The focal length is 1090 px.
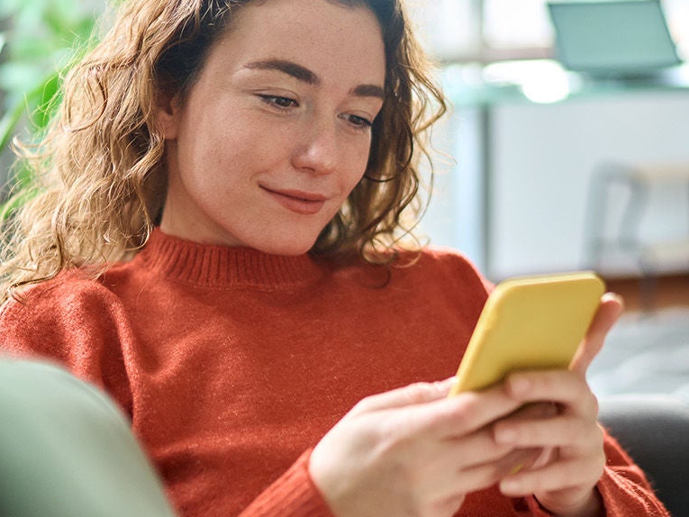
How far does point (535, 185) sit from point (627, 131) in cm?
46

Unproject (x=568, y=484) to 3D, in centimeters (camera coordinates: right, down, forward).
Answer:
(17, 17, 82)

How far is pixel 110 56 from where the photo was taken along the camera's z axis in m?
1.12

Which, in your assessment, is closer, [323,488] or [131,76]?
[323,488]

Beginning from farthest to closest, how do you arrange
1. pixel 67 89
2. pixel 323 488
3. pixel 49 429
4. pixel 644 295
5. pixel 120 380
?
pixel 644 295
pixel 67 89
pixel 120 380
pixel 323 488
pixel 49 429

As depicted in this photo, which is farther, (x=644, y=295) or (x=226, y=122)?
(x=644, y=295)

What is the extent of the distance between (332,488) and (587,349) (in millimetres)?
207

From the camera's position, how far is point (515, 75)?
3504 millimetres

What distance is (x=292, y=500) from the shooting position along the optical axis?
0.74 metres

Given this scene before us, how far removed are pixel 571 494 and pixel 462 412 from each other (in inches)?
8.7

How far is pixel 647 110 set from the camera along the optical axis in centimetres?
467

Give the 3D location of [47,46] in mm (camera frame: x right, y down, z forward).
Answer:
(-867, -618, 3175)

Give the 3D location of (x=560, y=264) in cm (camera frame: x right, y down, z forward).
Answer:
(93, 3, 474)

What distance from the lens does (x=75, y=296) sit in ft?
3.22

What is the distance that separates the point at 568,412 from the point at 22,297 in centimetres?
51

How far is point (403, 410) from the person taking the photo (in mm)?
711

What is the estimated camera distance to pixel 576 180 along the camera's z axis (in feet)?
15.3

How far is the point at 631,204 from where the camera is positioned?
460 centimetres

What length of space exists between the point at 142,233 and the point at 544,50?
158 inches

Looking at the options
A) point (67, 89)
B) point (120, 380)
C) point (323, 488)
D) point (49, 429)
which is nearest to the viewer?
point (49, 429)

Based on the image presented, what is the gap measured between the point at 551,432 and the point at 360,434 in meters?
0.14

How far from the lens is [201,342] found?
97cm

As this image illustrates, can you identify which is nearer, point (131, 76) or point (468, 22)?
point (131, 76)
